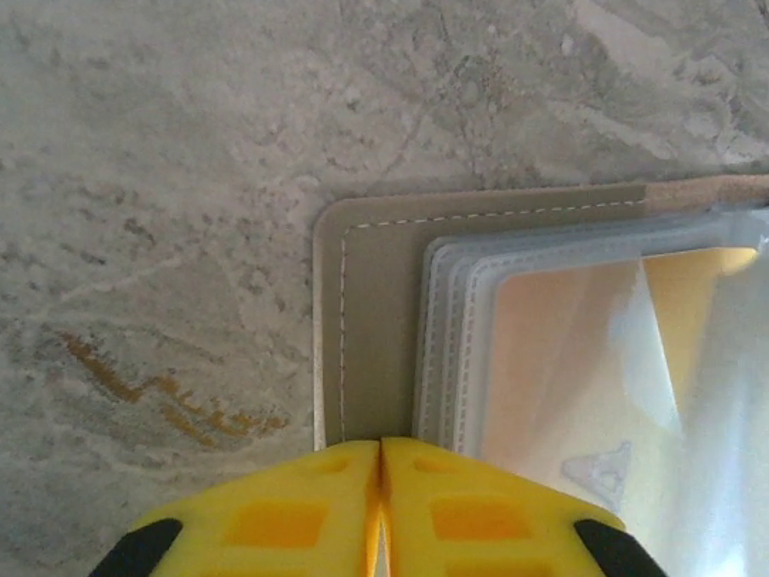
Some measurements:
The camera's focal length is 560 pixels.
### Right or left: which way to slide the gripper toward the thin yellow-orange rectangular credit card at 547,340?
right

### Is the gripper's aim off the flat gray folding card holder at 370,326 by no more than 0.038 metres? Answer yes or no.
yes

